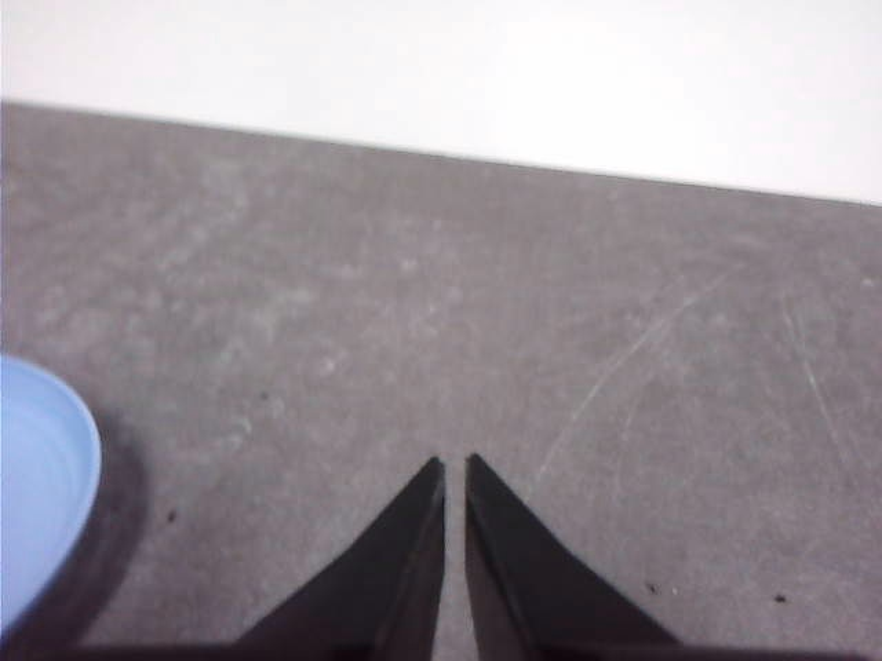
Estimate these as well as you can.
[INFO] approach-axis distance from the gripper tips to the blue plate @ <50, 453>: 12.7 centimetres
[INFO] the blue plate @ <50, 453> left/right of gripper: left
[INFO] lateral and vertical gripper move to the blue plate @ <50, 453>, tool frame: left: 17.3 centimetres and down: 7.5 centimetres
